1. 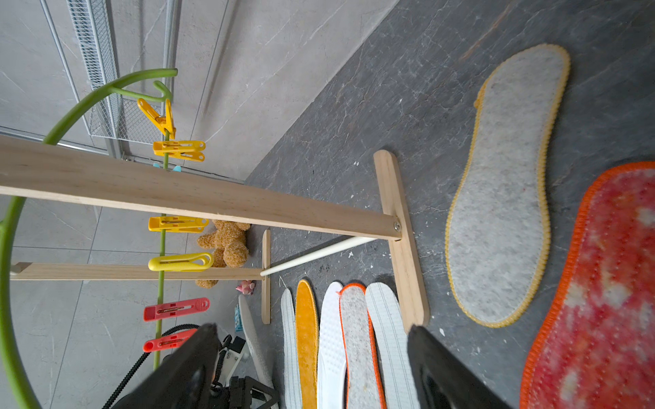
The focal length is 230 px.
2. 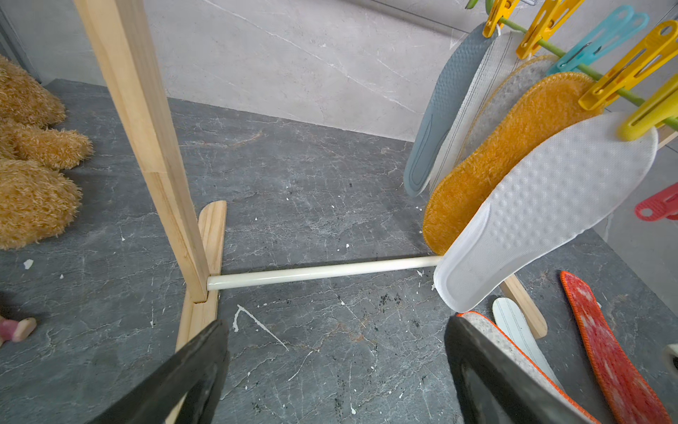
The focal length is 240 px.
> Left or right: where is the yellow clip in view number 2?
right
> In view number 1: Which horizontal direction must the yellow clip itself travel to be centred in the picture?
right
